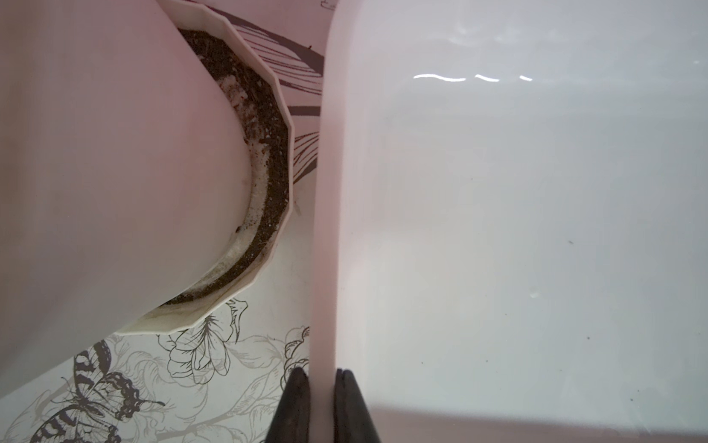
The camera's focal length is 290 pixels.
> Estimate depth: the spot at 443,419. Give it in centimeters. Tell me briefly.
It's about 15.4 centimetres away.
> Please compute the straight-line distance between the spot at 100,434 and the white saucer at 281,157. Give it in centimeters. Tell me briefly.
Approximately 18.6 centimetres.
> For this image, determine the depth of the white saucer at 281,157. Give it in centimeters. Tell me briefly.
Close to 15.4 centimetres.
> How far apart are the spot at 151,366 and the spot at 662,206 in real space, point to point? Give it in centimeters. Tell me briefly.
Estimated: 28.2 centimetres.
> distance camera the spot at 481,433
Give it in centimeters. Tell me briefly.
That's 15.6 centimetres.
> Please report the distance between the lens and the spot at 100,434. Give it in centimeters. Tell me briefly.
15.3 centimetres.
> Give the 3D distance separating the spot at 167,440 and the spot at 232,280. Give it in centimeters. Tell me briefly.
About 9.8 centimetres, straight-line.
